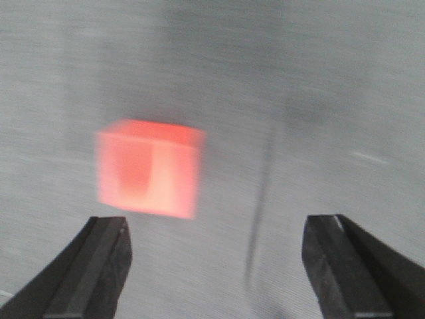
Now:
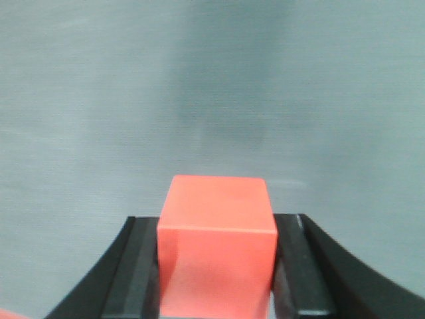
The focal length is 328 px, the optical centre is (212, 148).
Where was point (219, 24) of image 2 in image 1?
out of view
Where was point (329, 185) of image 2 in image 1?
out of view
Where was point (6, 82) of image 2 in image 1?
[75, 90]
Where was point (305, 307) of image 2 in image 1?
on the gripper
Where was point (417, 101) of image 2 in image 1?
out of view
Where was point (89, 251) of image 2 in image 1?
[209, 257]
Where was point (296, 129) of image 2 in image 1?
out of view
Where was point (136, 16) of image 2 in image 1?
out of view
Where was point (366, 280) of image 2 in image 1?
on the gripper
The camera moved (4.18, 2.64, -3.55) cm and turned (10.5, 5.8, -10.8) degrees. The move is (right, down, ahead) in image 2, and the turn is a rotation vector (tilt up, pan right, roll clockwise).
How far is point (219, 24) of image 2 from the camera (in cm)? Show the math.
Match in image 1: out of view, so can't triangulate
Estimated depth ≈ 19.2 cm
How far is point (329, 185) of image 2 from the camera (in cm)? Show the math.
Match in image 1: out of view, so can't triangulate
Estimated depth ≈ 19.8 cm
